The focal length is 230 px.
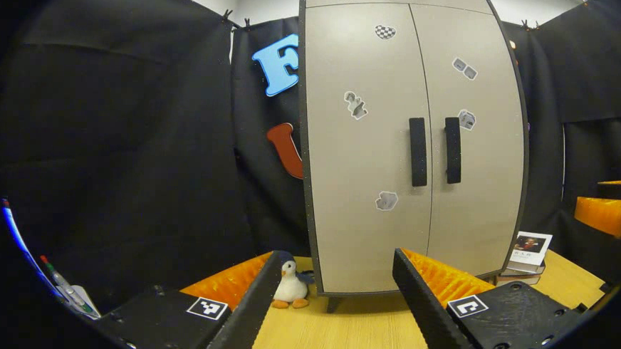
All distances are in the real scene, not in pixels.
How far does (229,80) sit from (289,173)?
593 millimetres

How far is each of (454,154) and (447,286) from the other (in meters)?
0.372

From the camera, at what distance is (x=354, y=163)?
44.2 centimetres

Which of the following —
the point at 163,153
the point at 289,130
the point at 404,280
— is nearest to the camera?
the point at 404,280

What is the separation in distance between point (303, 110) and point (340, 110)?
2.87 inches

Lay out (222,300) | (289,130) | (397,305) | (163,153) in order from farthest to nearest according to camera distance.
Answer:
1. (289,130)
2. (163,153)
3. (397,305)
4. (222,300)

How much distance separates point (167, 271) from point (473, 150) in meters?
1.039

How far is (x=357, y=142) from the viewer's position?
433mm

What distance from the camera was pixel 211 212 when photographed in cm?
93.5

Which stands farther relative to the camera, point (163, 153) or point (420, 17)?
point (163, 153)

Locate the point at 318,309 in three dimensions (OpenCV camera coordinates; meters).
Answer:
(0.007, 0.470, 0.591)

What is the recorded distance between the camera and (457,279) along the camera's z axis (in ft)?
0.295

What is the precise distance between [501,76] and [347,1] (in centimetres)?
41.3

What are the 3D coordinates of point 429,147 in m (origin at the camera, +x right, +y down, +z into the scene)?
(0.228, -0.057, 0.399)

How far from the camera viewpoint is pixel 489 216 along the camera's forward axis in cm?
39.3

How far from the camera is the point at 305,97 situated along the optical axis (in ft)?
1.444

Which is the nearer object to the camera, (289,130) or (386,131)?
(386,131)

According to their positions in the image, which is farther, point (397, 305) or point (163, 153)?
point (163, 153)

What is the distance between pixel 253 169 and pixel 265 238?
1.438ft

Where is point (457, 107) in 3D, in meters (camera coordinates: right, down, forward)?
(0.291, -0.149, 0.374)

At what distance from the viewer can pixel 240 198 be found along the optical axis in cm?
112.5

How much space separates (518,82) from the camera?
323 millimetres

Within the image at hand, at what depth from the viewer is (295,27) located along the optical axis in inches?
36.73
